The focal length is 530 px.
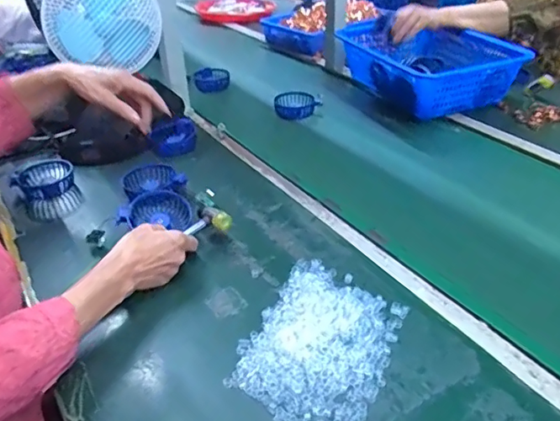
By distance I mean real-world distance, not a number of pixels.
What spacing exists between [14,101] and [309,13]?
0.916 meters

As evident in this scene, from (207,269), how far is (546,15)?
0.976m

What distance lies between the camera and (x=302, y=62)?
143.1 cm

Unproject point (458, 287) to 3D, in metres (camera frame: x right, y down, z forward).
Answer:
(0.353, 0.152, 1.041)

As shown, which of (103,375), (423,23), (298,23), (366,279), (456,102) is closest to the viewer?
(103,375)

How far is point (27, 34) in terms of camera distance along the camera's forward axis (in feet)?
4.326

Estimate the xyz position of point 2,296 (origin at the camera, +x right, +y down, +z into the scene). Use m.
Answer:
(-0.320, 0.099, 0.608)

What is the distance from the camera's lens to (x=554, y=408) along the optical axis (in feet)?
1.706

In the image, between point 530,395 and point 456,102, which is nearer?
point 530,395

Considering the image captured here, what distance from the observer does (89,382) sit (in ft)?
1.898

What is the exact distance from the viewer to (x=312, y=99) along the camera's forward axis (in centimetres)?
112.7

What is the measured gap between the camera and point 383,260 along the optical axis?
0.713 meters

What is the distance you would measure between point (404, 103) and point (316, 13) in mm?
509

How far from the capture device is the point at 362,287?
2.174ft

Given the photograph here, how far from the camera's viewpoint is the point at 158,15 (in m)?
1.016

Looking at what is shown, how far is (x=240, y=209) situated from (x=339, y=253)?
0.190 m

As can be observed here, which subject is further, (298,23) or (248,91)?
(298,23)

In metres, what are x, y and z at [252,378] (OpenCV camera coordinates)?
(-0.029, 0.179, 0.562)

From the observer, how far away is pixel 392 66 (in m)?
1.096

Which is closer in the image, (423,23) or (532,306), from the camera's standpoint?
(532,306)

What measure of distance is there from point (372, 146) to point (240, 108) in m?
0.323

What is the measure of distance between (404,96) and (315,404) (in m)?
0.733

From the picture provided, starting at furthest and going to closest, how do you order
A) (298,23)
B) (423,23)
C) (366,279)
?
(298,23) → (423,23) → (366,279)
